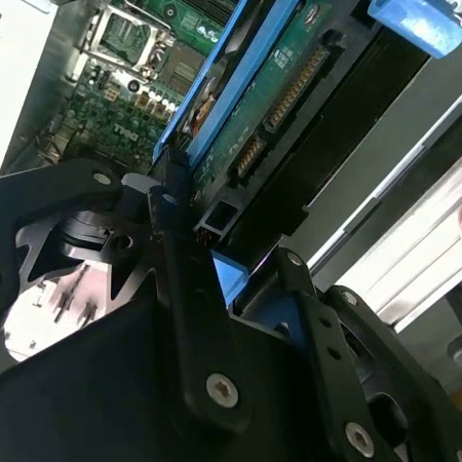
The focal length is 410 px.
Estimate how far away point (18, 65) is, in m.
0.248
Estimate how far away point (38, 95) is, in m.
0.292
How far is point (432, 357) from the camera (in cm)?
186.2
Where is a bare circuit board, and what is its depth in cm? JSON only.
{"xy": [254, 107], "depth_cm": 12.4}
